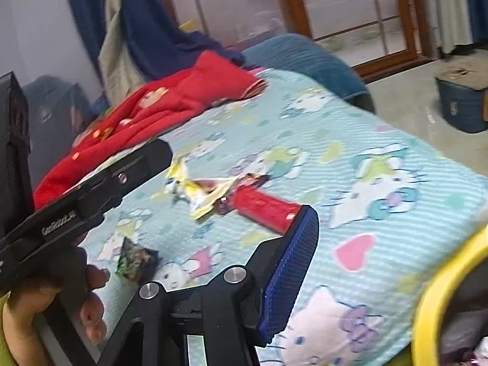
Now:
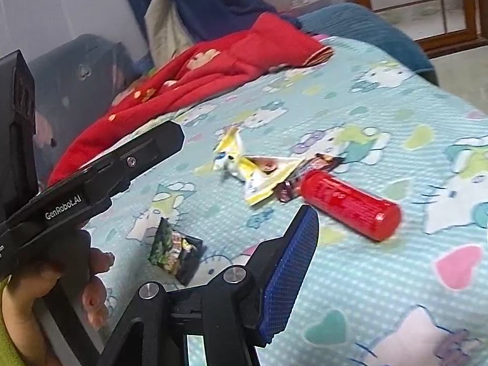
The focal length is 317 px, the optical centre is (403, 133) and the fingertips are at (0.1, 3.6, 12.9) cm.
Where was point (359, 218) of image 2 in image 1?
[275, 219]
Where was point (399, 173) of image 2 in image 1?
[314, 183]
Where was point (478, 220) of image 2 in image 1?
[373, 214]
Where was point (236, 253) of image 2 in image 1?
[185, 259]
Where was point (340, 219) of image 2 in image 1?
[263, 223]
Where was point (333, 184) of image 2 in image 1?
[256, 195]
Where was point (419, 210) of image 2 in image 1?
[327, 211]
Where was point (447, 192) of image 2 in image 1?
[350, 195]
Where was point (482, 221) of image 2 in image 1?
[377, 215]
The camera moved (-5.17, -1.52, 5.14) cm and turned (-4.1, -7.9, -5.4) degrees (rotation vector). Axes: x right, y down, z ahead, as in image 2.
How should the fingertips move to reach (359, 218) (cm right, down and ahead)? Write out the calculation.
Match in image 1: (275, 219)
Lens distortion: too large to triangulate
Estimated depth ≈ 23.4 cm
Right of the camera ≈ -3.4 cm
Down from the camera ≈ 6.5 cm
From the fingertips = (right, down, depth) - fingertips = (-3.4, 6.5, 23.4) - (0.1, 3.6, 12.9) = (-3.5, 2.9, 10.5) cm
Between the fingers? no
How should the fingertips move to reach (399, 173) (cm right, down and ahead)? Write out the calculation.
Match in image 1: (314, 183)
Lens distortion: too large to triangulate
Estimated depth ≈ 30.5 cm
Right of the camera = (x - centre x) × depth / focal length = (399 - 403) × 30.5 / 317 = -0.4 cm
Down from the camera = (y - centre y) × depth / focal length = (173 - 133) × 30.5 / 317 = 3.8 cm
From the fingertips = (right, down, depth) - fingertips = (-0.4, 3.8, 30.5) - (0.1, 3.6, 12.9) = (-0.5, 0.2, 17.6) cm
Between the fingers? no
